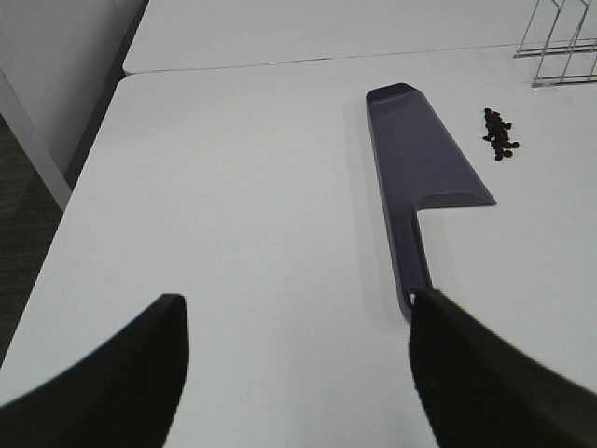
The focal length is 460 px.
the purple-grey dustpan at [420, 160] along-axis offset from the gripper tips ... 40.4 cm.
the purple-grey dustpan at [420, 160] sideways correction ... Right: 14.6 cm.
